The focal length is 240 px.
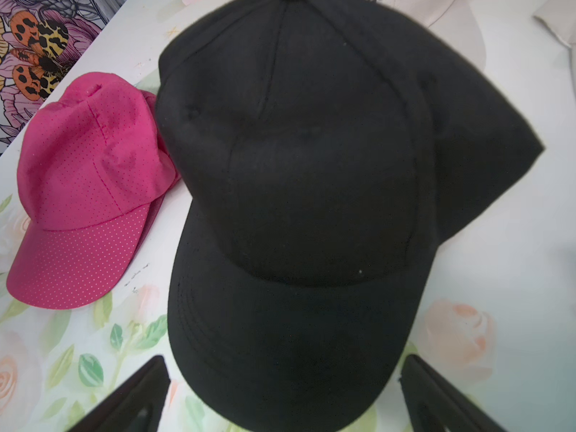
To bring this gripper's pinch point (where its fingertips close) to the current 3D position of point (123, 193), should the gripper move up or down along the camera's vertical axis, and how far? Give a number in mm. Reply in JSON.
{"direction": "up", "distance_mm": 73}

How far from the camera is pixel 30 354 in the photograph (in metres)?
0.219

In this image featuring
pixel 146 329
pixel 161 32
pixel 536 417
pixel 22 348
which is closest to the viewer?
pixel 536 417

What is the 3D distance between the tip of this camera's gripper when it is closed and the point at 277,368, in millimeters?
63

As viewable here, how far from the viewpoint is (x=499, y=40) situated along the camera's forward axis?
0.237m

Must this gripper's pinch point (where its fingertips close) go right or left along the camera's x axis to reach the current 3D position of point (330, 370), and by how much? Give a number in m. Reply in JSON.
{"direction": "right", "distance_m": 0.027}

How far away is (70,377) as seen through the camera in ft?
0.657

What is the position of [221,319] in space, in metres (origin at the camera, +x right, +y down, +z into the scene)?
(-0.045, 0.066, 0.161)

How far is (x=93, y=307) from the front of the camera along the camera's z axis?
22.3 centimetres

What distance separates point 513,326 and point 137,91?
1.130 feet

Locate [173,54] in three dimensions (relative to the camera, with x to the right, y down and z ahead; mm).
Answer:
(-63, -83, 136)

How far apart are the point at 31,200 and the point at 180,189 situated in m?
0.131

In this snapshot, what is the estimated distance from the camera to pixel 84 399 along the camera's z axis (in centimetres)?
19.0

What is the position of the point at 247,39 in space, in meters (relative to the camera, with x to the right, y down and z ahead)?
(-0.022, -0.088, 0.132)

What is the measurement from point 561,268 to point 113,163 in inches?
13.52

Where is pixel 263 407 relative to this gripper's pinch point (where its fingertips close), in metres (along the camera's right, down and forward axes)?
(-0.014, 0.054, 0.049)

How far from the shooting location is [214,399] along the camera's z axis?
148mm

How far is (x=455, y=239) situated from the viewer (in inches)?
6.90

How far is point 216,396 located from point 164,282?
0.109m

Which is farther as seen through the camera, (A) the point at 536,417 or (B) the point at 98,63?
(B) the point at 98,63

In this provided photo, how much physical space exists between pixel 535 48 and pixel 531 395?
26.2 centimetres

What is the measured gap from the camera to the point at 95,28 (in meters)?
0.519

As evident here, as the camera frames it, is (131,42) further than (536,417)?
Yes

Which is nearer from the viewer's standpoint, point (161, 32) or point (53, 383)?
point (53, 383)

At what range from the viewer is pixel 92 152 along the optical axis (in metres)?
0.218

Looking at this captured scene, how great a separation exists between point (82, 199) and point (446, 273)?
1.012ft

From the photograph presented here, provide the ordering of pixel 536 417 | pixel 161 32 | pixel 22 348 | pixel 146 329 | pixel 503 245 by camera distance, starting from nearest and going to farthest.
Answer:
pixel 536 417 < pixel 503 245 < pixel 146 329 < pixel 22 348 < pixel 161 32
